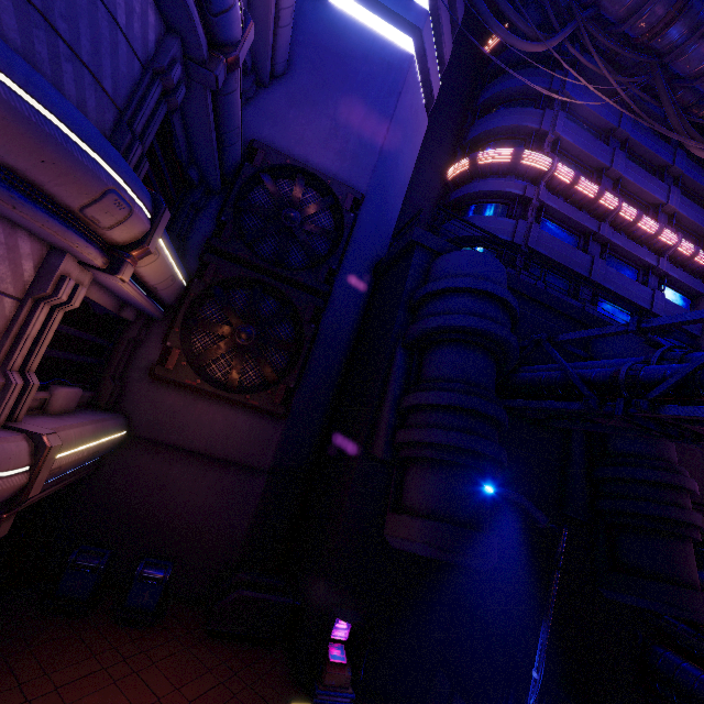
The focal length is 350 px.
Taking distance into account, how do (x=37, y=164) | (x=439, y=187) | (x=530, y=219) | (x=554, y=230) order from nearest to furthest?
1. (x=37, y=164)
2. (x=530, y=219)
3. (x=554, y=230)
4. (x=439, y=187)

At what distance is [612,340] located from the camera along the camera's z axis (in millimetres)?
12977

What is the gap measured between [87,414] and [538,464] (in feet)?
44.7

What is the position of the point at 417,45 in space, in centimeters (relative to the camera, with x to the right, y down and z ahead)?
(296, -1386, 1593)

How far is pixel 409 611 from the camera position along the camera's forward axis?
32.3 feet

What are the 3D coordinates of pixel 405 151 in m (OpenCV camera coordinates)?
(2.45, -9.22, 16.17)

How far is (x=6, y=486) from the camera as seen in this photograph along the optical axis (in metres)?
5.23

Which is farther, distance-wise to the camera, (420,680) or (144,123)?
(420,680)

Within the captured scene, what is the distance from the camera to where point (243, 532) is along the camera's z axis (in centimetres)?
1120

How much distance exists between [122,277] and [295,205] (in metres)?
7.09

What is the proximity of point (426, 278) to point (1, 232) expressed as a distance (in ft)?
33.4

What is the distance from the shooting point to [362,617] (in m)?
9.41

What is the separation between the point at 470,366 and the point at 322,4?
15529 millimetres

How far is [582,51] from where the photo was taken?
22.0 metres

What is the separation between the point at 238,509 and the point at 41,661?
5033mm

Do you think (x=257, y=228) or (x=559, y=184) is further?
(x=559, y=184)

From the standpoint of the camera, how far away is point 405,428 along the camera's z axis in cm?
959

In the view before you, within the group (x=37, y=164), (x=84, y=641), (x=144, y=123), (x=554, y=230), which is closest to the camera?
(x=37, y=164)

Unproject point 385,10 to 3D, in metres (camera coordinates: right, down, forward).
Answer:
(1.43, -14.55, 14.99)

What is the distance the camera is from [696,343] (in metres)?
7.93

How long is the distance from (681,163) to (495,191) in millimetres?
14632

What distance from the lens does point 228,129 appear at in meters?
9.70
